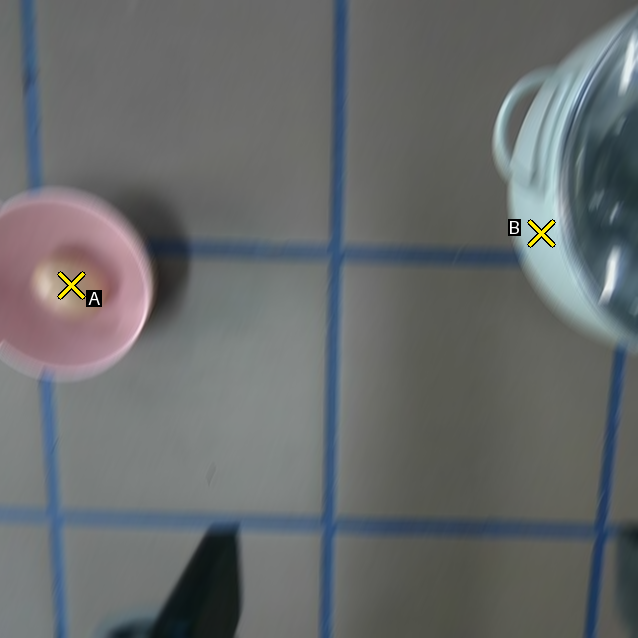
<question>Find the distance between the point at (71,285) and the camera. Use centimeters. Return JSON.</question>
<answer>{"estimate_cm": 47.9}</answer>
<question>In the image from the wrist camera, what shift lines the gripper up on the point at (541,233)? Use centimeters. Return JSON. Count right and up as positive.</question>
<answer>{"right_cm": 9.7, "up_cm": 8.9}</answer>
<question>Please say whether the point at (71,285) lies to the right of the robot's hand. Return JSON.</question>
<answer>{"estimate": false}</answer>
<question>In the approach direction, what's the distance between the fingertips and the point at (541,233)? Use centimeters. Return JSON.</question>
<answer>{"estimate_cm": 25.7}</answer>
